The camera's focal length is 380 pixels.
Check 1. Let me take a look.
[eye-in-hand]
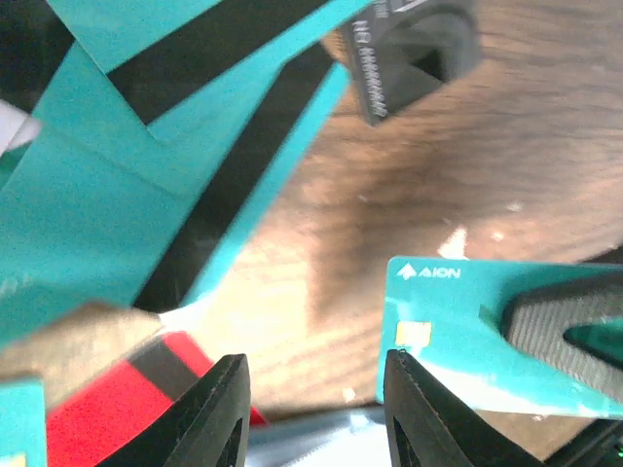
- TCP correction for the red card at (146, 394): 5.1cm left; 1.8cm down
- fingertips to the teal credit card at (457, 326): 5.0cm
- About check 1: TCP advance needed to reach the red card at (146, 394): 1.1cm
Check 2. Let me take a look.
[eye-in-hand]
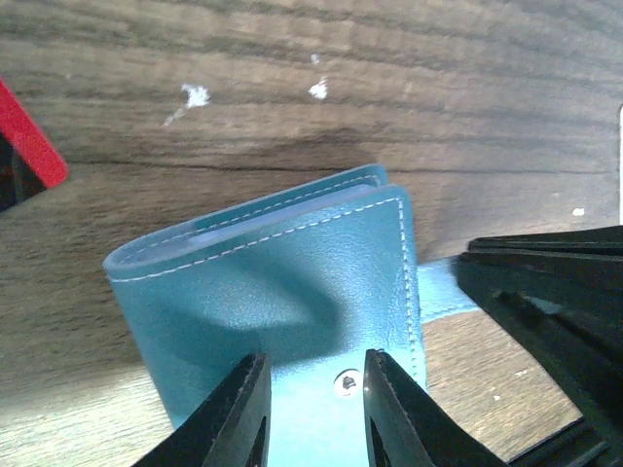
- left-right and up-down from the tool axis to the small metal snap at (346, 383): 0.8cm right; 1.1cm down
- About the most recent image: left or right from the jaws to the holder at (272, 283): Left
